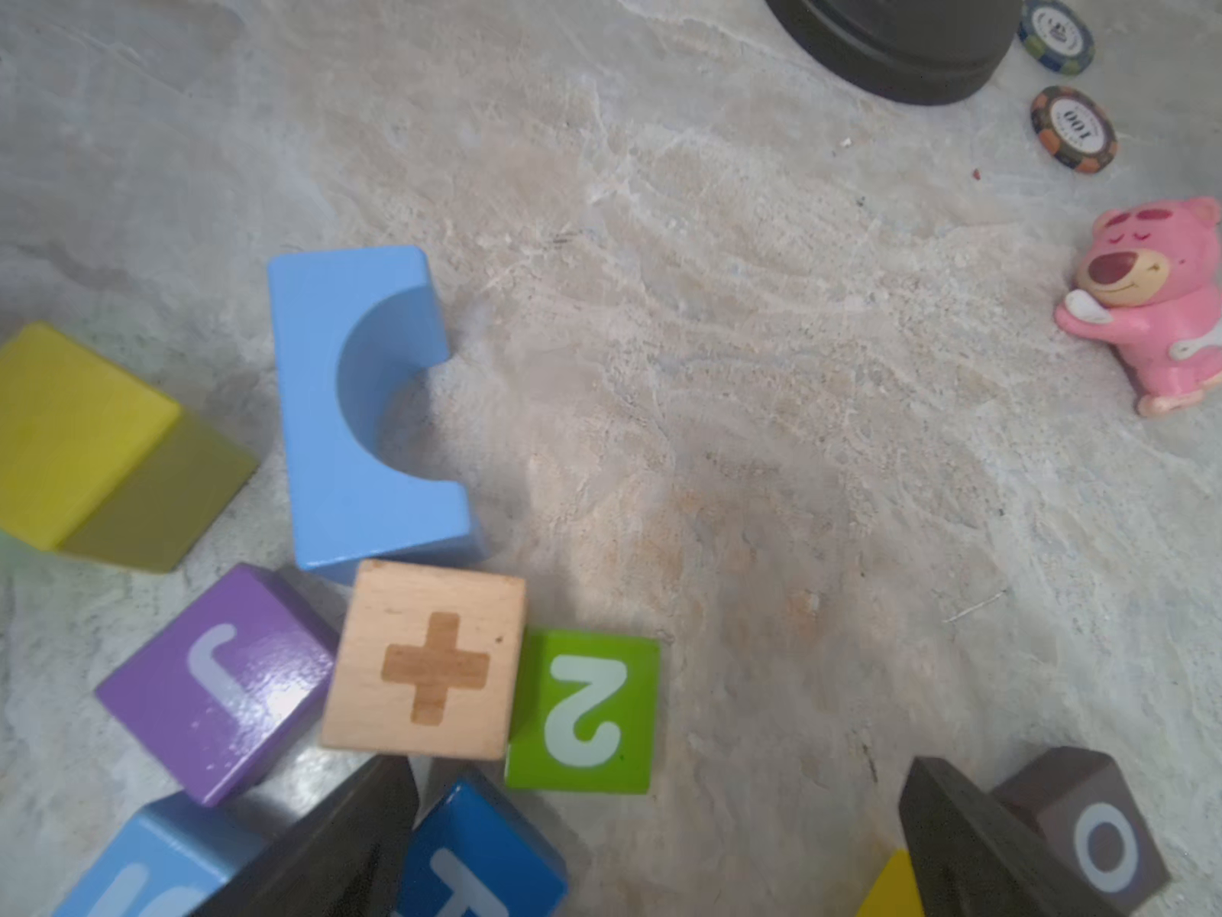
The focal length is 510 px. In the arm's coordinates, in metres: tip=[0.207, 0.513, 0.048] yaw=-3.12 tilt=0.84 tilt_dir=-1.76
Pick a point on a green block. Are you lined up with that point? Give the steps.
Green block: at (582, 733)
Spot straight below the gripper: (647, 767)
Offset right in the picture ≈ -0.014 m
Offset up in the picture ≈ 0.006 m
Picture right, in the arm's axes = (cos(yaw), sin(yaw)) = (cos(-3.12), sin(-3.12)) = (-1.000, -0.022)
Picture up, in the arm's axes = (-sin(yaw), cos(yaw)) = (0.022, -1.000)
Move = offset right × picture right + offset up × picture up = -0.014 × (-1.000, -0.022) + 0.006 × (0.022, -1.000) = (0.014, -0.006) m
New position = tip + move = (0.207, 0.513) + (0.014, -0.006) = (0.221, 0.507) m
Distance to move = √(0.014² + (-0.006)²) = 0.015 m
Lined up (within 0.02 m)? 0.015 < 0.02, so yes
